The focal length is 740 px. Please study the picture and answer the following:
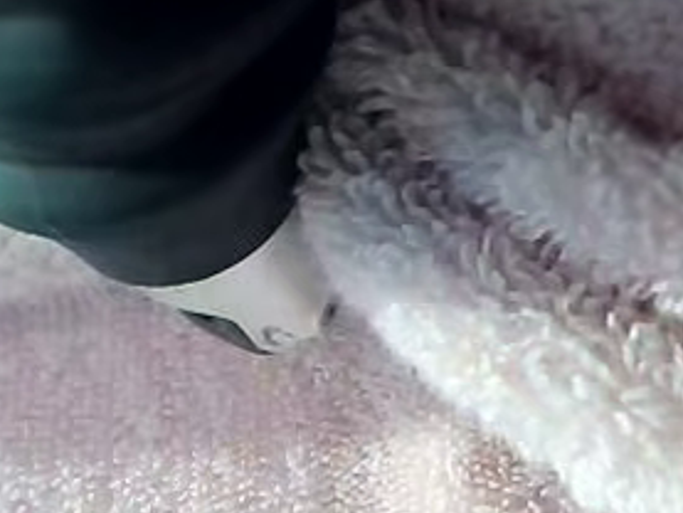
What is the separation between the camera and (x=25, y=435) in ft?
0.46

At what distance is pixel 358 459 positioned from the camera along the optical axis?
12.9 centimetres

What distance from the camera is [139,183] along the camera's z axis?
0.07 metres

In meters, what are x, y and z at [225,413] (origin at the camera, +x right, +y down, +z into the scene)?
(-0.020, 0.027, 0.133)

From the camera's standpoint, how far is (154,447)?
13.7cm

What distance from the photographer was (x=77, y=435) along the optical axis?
140 millimetres

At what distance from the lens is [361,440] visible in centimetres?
12.9

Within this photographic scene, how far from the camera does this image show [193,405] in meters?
0.14

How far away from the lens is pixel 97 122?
6.8 centimetres

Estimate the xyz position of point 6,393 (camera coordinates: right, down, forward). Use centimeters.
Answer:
(-5.9, 2.4, 14.0)

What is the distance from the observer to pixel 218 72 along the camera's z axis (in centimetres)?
7.1
